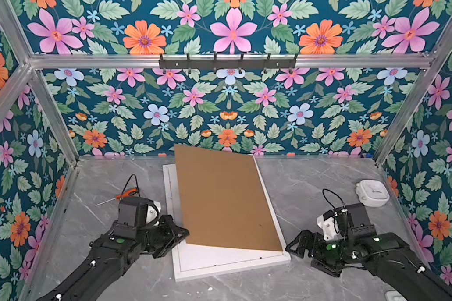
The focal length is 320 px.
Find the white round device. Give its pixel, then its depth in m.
(371, 193), 1.074 m
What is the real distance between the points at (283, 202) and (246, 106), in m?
0.349
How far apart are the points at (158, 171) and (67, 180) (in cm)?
35.2
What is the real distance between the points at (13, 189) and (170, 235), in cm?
51.3
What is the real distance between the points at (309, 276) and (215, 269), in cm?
27.4
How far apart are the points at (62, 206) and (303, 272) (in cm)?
82.9
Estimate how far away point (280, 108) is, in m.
1.102
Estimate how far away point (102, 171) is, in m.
1.186
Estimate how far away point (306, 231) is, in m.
0.776
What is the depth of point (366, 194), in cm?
105.3
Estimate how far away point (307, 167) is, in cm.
120.4
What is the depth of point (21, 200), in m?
0.957
